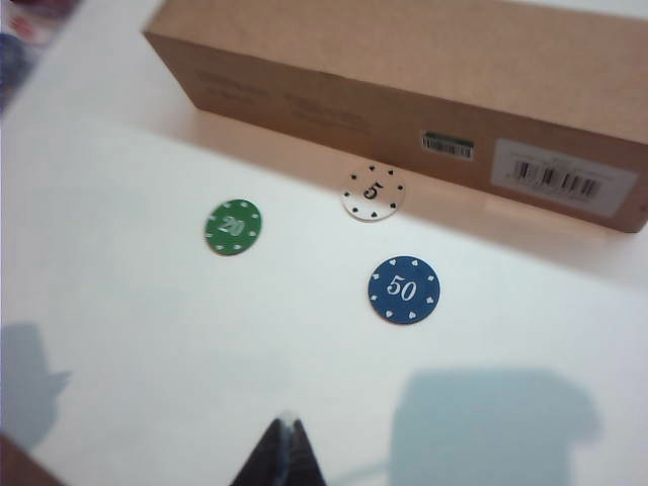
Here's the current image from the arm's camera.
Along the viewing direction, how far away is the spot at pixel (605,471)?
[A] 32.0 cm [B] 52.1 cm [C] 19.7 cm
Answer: [C] 19.7 cm
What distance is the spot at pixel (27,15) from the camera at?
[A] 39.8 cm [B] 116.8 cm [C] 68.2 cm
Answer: [A] 39.8 cm
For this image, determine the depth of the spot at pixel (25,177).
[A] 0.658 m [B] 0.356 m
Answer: [B] 0.356 m
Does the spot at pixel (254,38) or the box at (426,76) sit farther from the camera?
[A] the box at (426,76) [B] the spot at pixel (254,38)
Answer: [B] the spot at pixel (254,38)
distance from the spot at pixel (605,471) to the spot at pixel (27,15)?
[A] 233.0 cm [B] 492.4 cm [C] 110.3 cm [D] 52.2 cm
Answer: [D] 52.2 cm
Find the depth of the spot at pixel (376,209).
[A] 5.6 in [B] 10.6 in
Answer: [B] 10.6 in
